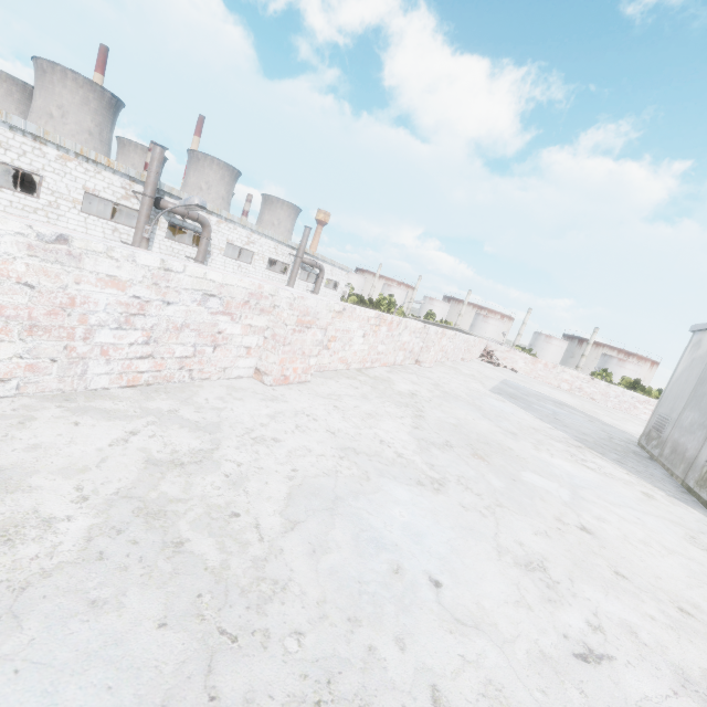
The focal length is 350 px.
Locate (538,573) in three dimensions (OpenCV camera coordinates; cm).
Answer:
(89, 106, 170)

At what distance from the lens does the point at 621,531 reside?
2498mm

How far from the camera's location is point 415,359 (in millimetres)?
6961

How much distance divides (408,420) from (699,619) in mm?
2111

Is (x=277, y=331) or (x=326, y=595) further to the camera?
(x=277, y=331)

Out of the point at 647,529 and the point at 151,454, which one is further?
the point at 647,529

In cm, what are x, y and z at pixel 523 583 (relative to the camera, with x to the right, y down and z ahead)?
(76, 103, 159)

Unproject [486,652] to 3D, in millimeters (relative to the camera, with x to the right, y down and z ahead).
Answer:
(445, 999, 1182)

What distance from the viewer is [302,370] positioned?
3291mm

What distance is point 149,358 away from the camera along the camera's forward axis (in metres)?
2.17

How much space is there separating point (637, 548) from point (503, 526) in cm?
110

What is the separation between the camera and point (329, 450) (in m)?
2.22

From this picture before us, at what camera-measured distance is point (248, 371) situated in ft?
9.75

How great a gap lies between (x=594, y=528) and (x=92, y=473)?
9.64 feet

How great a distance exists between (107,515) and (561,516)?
263cm

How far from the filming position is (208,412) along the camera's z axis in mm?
2162

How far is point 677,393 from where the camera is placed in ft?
18.9

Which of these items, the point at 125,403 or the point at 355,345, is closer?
the point at 125,403

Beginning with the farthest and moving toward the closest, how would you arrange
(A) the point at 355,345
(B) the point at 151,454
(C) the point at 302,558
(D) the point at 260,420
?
(A) the point at 355,345
(D) the point at 260,420
(B) the point at 151,454
(C) the point at 302,558

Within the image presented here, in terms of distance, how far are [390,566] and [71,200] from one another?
2258cm

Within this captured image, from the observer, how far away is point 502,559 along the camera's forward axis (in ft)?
5.62

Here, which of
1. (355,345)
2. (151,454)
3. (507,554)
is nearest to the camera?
(151,454)

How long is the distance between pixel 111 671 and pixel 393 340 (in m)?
4.99
